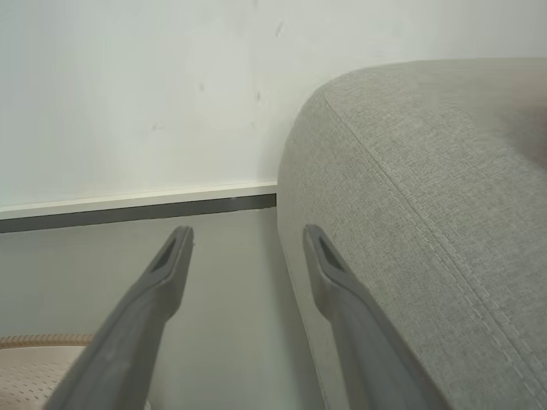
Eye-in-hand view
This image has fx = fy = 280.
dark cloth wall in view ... false
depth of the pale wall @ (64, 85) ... 16 inches
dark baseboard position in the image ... (81, 214)
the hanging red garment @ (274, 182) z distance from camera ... no hanging red garment visible
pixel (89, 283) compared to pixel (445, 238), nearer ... pixel (445, 238)
